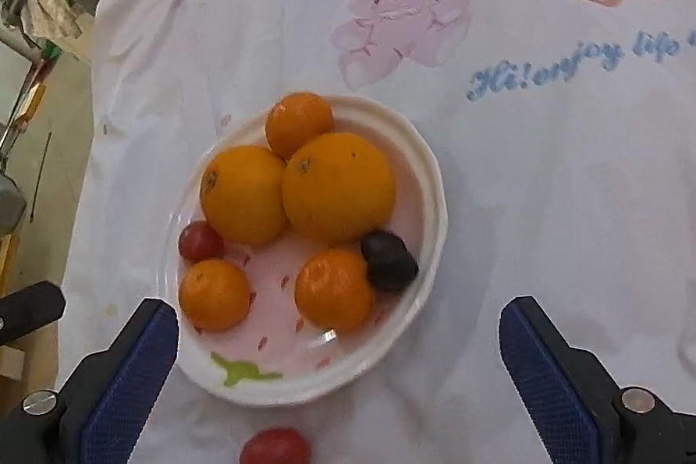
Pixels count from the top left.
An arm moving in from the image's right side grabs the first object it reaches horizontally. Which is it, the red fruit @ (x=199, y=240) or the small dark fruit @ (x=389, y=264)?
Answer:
The small dark fruit.
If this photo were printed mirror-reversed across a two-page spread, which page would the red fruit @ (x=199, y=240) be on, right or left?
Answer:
Right.
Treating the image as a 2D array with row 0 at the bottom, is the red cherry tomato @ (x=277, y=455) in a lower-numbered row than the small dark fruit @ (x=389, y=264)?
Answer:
Yes.
